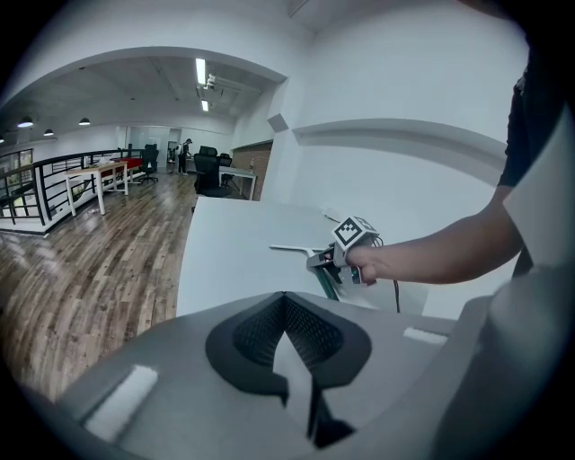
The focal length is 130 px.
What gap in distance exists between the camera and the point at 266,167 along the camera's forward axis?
8.150 ft

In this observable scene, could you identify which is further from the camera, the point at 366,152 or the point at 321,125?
the point at 321,125

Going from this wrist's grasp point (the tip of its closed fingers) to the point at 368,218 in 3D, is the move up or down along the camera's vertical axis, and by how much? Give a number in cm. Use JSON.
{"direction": "up", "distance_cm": 12.1}

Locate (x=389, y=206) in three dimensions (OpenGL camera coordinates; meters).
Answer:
(0.666, 0.142, -0.735)

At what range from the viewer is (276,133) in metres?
1.66

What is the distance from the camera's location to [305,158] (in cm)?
142.9

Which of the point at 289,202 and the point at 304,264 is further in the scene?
the point at 289,202

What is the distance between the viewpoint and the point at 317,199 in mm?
1293

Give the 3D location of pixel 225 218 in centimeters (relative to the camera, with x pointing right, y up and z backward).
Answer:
(-25.9, 4.2, -55.8)

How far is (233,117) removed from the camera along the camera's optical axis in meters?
4.31

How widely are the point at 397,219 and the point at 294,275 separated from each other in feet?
2.52

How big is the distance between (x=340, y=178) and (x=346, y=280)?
99.4cm

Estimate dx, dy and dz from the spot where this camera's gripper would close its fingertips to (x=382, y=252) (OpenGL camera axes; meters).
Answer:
(0.187, 0.006, -0.126)

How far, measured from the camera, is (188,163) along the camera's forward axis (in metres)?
4.50

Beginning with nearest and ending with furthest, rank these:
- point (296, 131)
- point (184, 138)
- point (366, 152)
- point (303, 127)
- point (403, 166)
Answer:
point (403, 166)
point (366, 152)
point (303, 127)
point (296, 131)
point (184, 138)

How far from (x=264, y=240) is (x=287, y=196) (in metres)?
1.34

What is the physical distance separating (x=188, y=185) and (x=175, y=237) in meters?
3.00

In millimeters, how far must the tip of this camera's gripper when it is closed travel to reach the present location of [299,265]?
298

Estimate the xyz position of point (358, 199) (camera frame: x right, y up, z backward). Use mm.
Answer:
(550, 219, -925)

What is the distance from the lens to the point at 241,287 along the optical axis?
279 mm

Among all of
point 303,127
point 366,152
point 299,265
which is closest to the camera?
point 299,265

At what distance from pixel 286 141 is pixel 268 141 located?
3.264ft

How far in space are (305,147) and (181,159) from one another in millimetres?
5349

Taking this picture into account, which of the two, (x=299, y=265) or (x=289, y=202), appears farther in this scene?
(x=289, y=202)

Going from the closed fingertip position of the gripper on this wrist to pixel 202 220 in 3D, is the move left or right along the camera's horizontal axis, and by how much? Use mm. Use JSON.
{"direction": "left", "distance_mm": 335}

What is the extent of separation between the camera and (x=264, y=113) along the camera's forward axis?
92.01 inches

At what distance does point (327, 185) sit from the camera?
118.4cm
